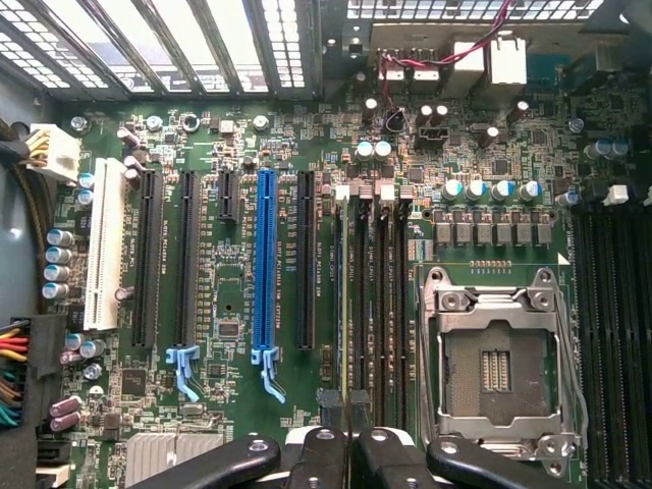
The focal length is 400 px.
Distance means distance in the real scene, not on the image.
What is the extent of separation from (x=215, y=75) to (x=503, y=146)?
15.6cm

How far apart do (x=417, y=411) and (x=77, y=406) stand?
0.172m

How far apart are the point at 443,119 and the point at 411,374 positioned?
0.134 metres

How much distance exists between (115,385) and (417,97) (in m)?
0.220

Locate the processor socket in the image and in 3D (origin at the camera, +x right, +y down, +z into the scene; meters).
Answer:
(499, 357), at (0.088, 0.054, 0.201)

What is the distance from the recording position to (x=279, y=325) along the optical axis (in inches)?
8.13

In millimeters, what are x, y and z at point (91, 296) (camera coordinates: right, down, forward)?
(-114, 23, 195)

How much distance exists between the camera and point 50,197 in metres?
0.211

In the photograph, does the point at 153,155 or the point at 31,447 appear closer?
the point at 31,447

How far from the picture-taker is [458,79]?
201 mm

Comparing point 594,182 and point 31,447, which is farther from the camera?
point 594,182

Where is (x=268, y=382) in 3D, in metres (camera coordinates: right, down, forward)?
(-0.027, 0.063, 0.190)

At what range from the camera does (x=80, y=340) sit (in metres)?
0.200

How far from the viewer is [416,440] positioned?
0.650ft

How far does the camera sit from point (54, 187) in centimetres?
21.4

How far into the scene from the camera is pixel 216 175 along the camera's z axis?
0.710 ft

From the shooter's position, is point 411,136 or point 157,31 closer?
point 157,31

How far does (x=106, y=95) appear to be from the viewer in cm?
21.6
